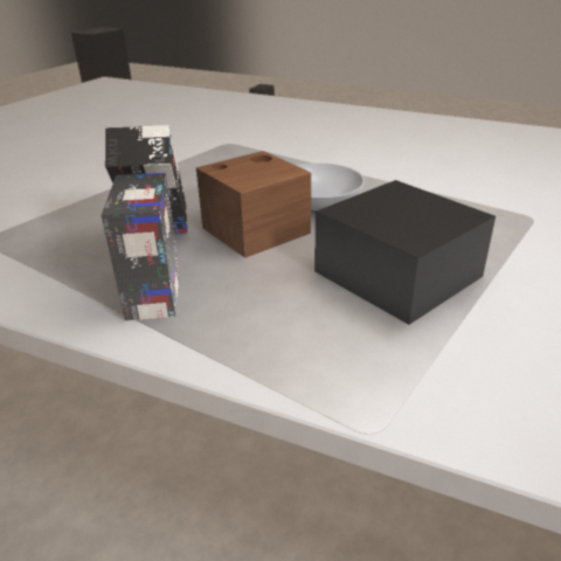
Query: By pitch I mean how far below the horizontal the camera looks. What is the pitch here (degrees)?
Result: Approx. 33°.
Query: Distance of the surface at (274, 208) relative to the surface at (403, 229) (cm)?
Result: Approx. 16.1 cm.
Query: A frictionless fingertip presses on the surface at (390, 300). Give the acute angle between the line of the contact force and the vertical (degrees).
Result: Approx. 90°.
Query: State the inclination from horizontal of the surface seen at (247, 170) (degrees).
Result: Approx. 0°.
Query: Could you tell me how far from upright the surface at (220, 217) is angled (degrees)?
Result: Approx. 0°.
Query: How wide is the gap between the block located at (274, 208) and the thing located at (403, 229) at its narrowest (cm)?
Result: Approx. 6.8 cm.
